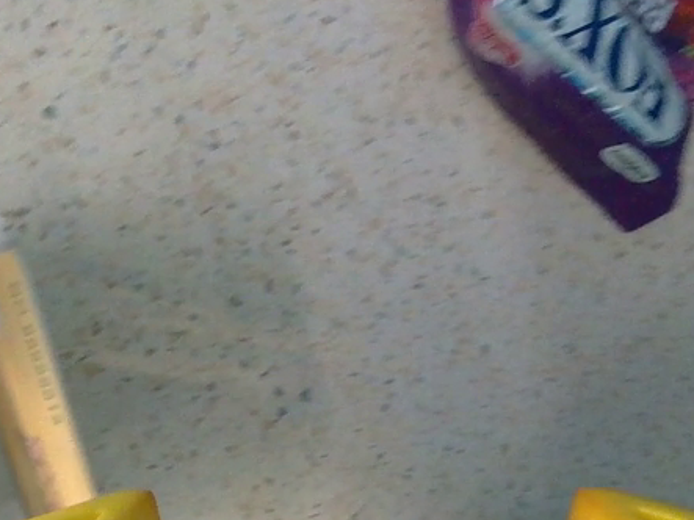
Q1. The purple snack packet at [603, 36] is how far from the camera? Give it in millimeters. Just the number.
A1. 187

Q2. How far from the camera would you say point [245, 357] is? Give it in millimeters. Just the number.
A2. 188

Q3. please estimate depth for point [588, 505]
Give it in millimeters. Just the number.
A3. 83

Q4. How far into the scene is point [373, 80], counting from the camera? Give it in millimeters. Just the number.
A4. 201

